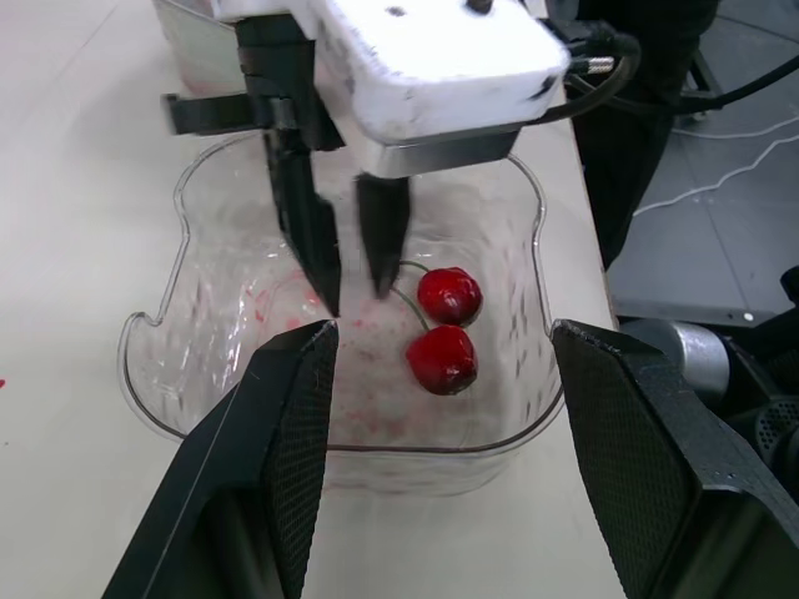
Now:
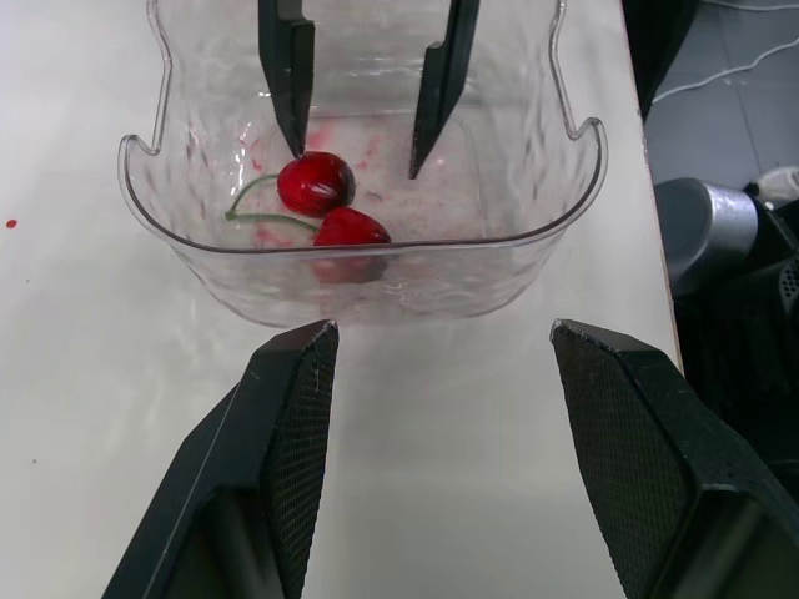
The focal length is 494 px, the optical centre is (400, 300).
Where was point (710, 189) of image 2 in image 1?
[681, 330]
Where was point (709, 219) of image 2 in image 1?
[682, 361]
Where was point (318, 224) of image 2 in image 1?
hidden
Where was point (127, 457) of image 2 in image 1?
out of view
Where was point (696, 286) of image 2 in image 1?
hidden
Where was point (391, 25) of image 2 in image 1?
hidden
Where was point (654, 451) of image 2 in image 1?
on the gripper
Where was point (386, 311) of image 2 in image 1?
[373, 483]
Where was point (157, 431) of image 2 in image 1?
out of view
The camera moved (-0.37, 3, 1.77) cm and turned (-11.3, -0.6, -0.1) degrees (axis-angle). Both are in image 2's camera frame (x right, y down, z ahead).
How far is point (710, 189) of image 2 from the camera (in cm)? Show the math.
In image 1: (681, 330)
Lens distortion: small
Corrected for the turn = (681, 330) rotated by (11.3, 0.6, 0.1) degrees = (690, 233)
Shift in y = 233 - 189 = 44 px
Pixels from centre = 233 - 300 = -67 px
Depth = (focal length · move down - pixels from centre · move ahead) / shift = (494 · 3 - (-67) · 1.77) / 44 = (1482 - (-118.59)) / 44 = 1600.59 / 44 = 36.4 cm
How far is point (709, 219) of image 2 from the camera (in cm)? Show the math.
In image 1: (682, 361)
Lens distortion: small
Corrected for the turn = (682, 361) rotated by (11.3, 0.6, 0.1) degrees = (687, 264)
Shift in y = 264 - 219 = 45 px
Pixels from centre = 264 - 300 = -36 px
Depth = (focal length · move down - pixels from centre · move ahead) / shift = (494 · 3 - (-36) · 1.77) / 45 = (1482 - (-63.72)) / 45 = 1545.72 / 45 = 34.3 cm
